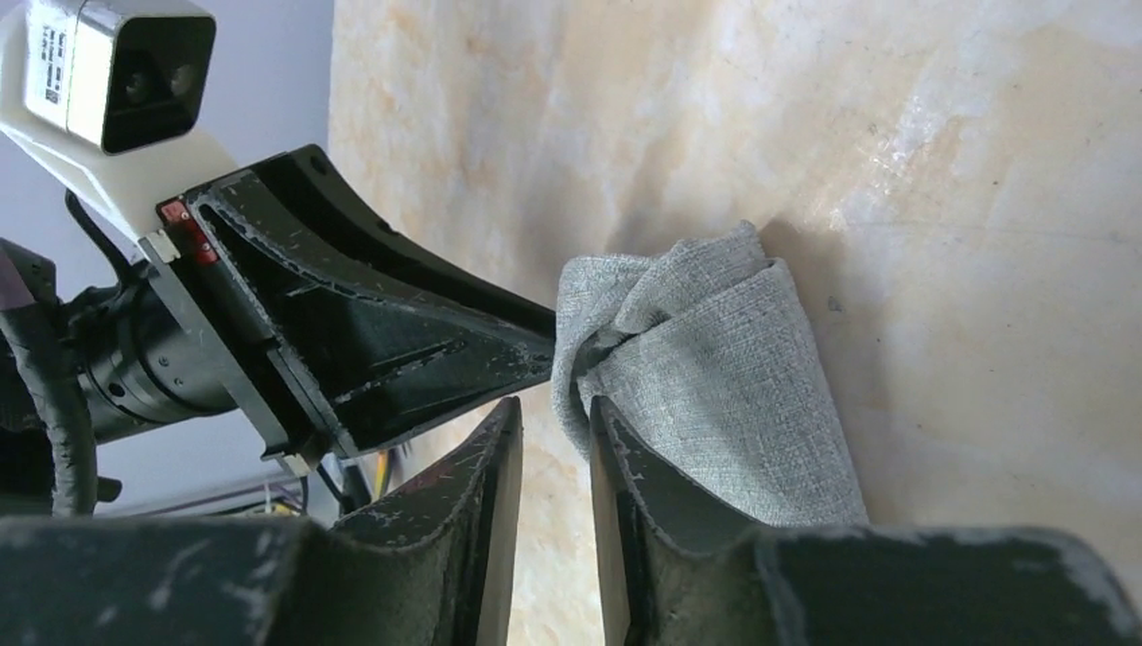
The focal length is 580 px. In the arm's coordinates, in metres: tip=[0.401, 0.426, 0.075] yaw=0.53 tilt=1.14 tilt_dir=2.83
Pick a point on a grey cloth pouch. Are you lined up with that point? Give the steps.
Grey cloth pouch: at (683, 335)
Where the gripper would land, going straight down: (636, 392)
Gap right in the image ≈ 0.017 m
Gap up in the image ≈ 0.019 m
Image right, in the arm's axes = (cos(yaw), sin(yaw)) = (cos(0.53), sin(0.53)) = (0.863, 0.506)
Image up, in the arm's axes = (-sin(yaw), cos(yaw)) = (-0.506, 0.863)
Move = gap right × image right + gap up × image up = 0.017 × (0.863, 0.506) + 0.019 × (-0.506, 0.863) = (0.005, 0.025) m
Goal = tip + move = (0.401, 0.426) + (0.005, 0.025) = (0.406, 0.451) m
Distance to move = √(0.005² + 0.025²) = 0.025 m
Lined up (within 0.02 m)? 0.025 ≥ 0.02, so no
